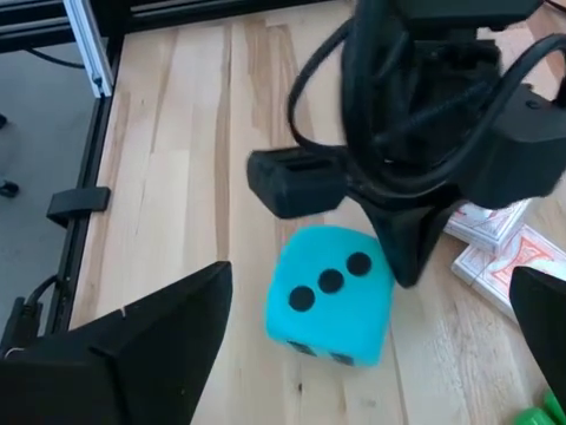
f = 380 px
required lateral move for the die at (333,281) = left
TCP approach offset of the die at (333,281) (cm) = 12.0
